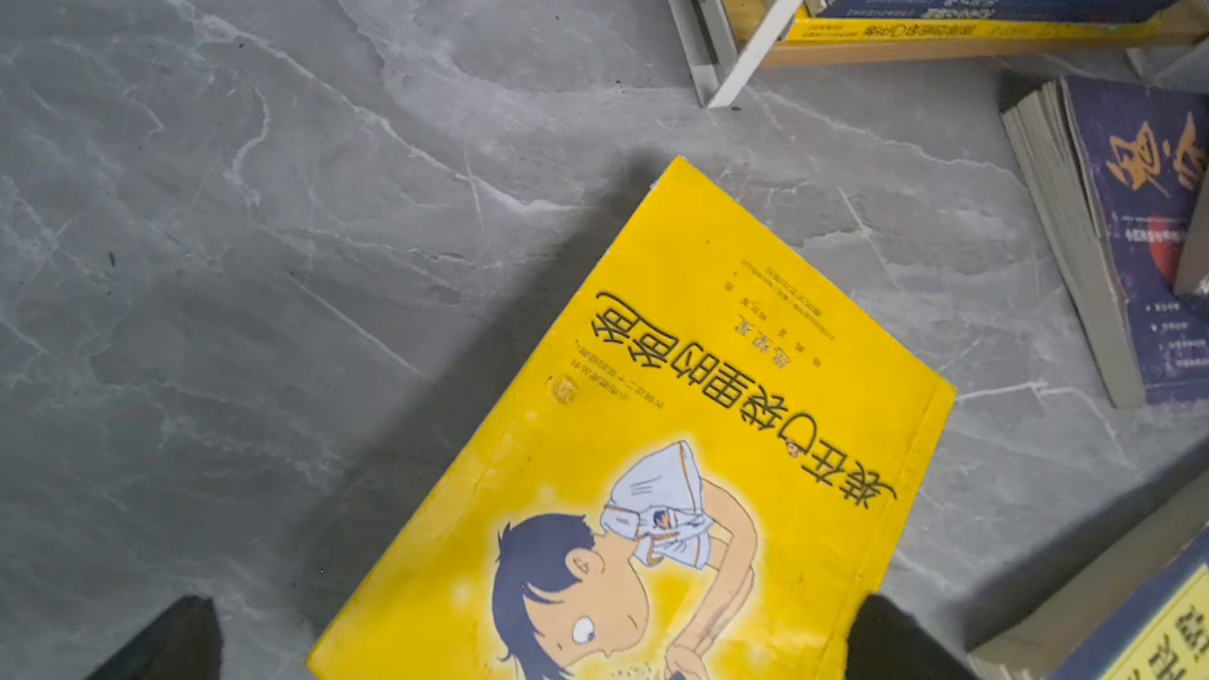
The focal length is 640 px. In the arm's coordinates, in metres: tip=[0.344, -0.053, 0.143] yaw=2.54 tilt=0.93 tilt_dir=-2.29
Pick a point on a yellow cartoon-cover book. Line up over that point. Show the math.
Yellow cartoon-cover book: pixel (589, 637)
Spot straight below the gripper: (474, 623)
Offset right in the picture ≈ 0.037 m
Offset up in the picture ≈ -0.004 m
Picture right, in the arm's axes = (cos(yaw), sin(yaw)) = (cos(2.54), sin(2.54)) = (-0.824, 0.566)
Picture up, in the arm's axes = (-sin(yaw), cos(yaw)) = (-0.566, -0.824)
Move = offset right × picture right + offset up × picture up = 0.037 × (-0.824, 0.566) + (-0.004) × (-0.566, -0.824) = (-0.028, 0.024) m
New position = tip + move = (0.344, -0.053) + (-0.028, 0.024) = (0.316, -0.029) m
Length of the move = √((-0.028)² + 0.024²) = 0.037 m
Already lined up (within 0.02 m)? 0.037 ≥ 0.02, so no
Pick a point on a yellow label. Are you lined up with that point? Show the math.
Yellow label: pixel (1189, 646)
Spot straight below the gripper: (474, 623)
Offset right in the picture ≈ 0.264 m
Offset up in the picture ≈ -0.009 m
Picture right, in the arm's axes = (cos(yaw), sin(yaw)) = (cos(2.54), sin(2.54)) = (-0.824, 0.566)
Picture up, in the arm's axes = (-sin(yaw), cos(yaw)) = (-0.566, -0.824)
Move = offset right × picture right + offset up × picture up = 0.264 × (-0.824, 0.566) + (-0.009) × (-0.566, -0.824) = (-0.212, 0.157) m
New position = tip + move = (0.344, -0.053) + (-0.212, 0.157) = (0.132, 0.104) m
Length of the move = √((-0.212)² + 0.157²) = 0.264 m
Lined up (within 0.02 m)? 0.264 ≥ 0.02, so no
